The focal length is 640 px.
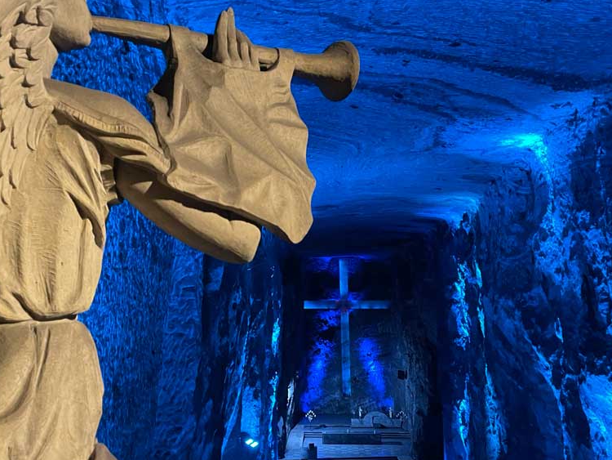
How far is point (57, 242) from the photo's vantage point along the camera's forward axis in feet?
2.72

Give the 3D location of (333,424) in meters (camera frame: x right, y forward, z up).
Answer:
(0.40, 9.65, -2.92)

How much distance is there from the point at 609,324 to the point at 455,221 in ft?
9.39

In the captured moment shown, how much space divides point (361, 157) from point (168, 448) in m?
2.03

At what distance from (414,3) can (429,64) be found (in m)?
0.47

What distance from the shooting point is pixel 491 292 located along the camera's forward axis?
15.6ft

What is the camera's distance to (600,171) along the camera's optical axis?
3.19 meters

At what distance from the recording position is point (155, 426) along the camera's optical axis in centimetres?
255

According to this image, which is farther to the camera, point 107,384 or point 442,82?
point 442,82

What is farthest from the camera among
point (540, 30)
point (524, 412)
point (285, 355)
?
point (285, 355)

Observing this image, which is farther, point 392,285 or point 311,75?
point 392,285

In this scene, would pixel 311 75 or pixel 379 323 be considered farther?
pixel 379 323

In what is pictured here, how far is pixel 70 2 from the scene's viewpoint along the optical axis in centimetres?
77

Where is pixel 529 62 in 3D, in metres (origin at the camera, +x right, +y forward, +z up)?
(0.91, 2.70, 0.69)

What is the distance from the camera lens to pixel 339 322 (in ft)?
32.2

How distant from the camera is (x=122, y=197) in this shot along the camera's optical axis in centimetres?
96

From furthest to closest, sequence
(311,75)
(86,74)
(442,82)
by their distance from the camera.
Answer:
(442,82) → (86,74) → (311,75)

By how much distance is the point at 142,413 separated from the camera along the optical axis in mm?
2366

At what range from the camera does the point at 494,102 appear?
10.2ft

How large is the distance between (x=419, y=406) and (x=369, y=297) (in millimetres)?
2056

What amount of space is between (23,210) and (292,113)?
500 mm

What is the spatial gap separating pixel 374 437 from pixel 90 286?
8.66 m

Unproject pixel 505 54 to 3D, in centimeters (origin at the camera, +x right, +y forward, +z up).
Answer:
(79, 261, 70)
